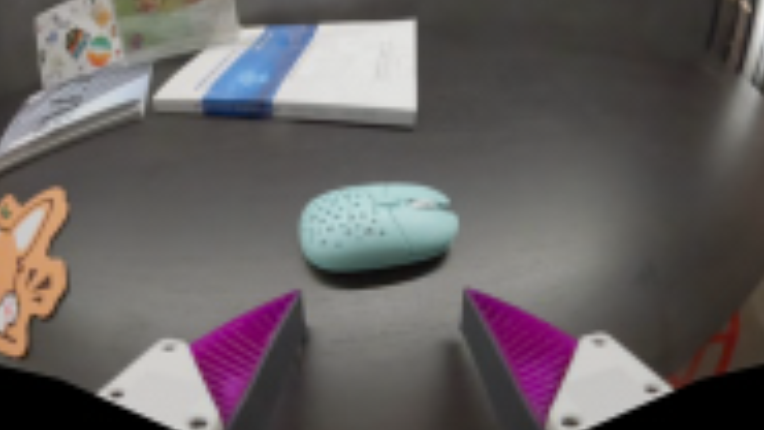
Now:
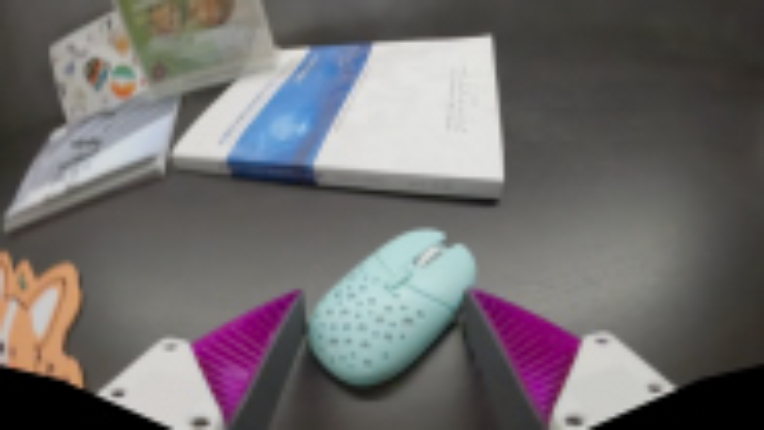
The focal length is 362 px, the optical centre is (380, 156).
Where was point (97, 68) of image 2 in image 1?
[76, 38]
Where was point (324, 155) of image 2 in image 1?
[281, 93]
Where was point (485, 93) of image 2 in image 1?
[406, 58]
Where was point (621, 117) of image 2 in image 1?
[522, 83]
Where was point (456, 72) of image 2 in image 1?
[384, 44]
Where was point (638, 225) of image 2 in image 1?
[529, 148]
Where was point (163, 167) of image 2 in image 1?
[143, 110]
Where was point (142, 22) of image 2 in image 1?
out of view
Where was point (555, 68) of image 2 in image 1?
[469, 49]
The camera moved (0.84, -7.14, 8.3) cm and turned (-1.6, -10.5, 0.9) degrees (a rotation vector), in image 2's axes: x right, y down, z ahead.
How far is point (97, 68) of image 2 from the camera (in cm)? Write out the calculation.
Match in image 1: (76, 38)
Lens distortion: too large to triangulate
Depth by eye ~ 43.3 cm
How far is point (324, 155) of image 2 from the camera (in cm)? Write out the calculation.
Match in image 1: (281, 93)
Lens distortion: small
Without the rotation = (281, 93) rotated by (1.6, 10.5, -0.9) degrees = (348, 86)
Disparity in y = 86 - 155 = -69 px
Pixels from centre = 86 - 156 = -70 px
Depth = (focal length * move down - pixels from centre * move ahead) / disparity = (362 * (-7.14) - (-70) * 8.3) / (-69) = (-2584.68 - (-581)) / (-69) = -2003.68 / (-69) = 29.0 cm
